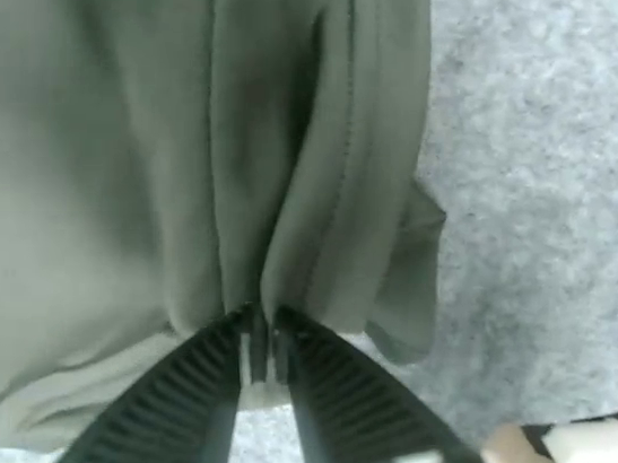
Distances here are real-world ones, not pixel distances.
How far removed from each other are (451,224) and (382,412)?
0.070m

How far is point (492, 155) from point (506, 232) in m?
0.025

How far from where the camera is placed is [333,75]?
12.3 cm

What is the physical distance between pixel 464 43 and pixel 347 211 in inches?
1.94

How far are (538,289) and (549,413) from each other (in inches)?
2.06

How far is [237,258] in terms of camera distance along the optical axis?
139 mm

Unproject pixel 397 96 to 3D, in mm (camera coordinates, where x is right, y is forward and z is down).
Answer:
(21, 125, -33)

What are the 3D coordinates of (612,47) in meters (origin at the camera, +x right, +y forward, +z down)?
(0.073, 0.127, -0.044)

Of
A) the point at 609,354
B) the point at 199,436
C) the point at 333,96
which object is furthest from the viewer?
the point at 609,354

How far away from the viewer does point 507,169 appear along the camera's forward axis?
0.460ft

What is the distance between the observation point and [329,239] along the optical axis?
13.7cm

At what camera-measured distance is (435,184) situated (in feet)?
0.458

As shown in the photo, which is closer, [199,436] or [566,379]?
[199,436]

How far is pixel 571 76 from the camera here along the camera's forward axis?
129mm

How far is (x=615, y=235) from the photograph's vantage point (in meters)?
0.152

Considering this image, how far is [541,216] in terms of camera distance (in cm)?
14.8

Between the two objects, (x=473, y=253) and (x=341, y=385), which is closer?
(x=341, y=385)

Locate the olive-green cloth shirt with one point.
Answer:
[107,128]
